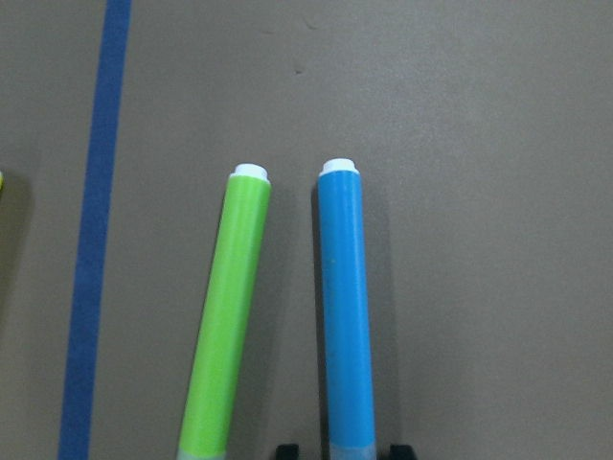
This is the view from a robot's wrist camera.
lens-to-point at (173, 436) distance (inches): 5.9
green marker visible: yes
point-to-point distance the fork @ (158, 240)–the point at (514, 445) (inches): not in this picture
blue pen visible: yes
